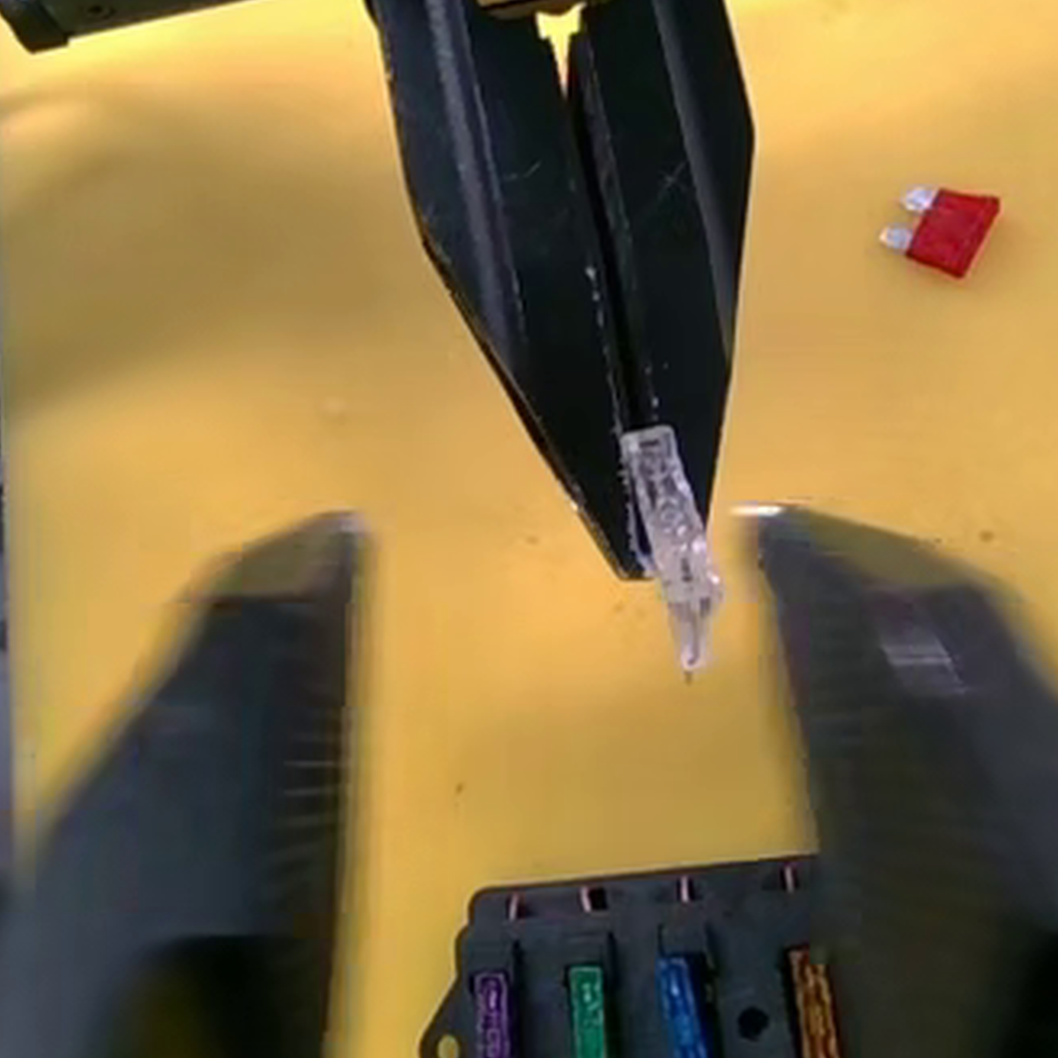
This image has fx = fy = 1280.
the red fuse grasp width = 0.018 m
the red fuse depth estimate = 0.247 m
